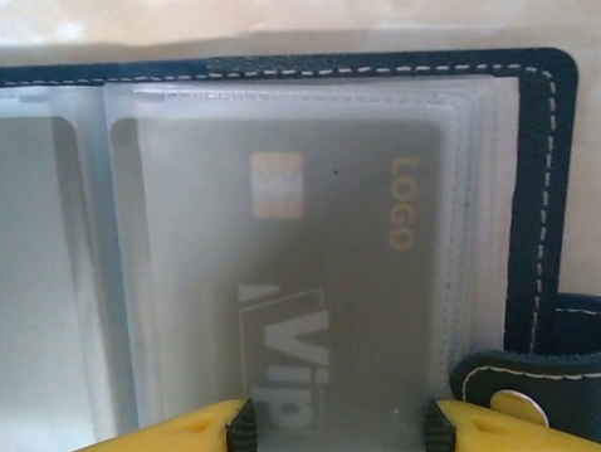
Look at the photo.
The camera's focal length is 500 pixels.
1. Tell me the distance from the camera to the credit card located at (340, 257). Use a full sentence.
The depth of the credit card located at (340, 257) is 8.5 cm.
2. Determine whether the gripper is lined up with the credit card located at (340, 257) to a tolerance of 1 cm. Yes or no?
No
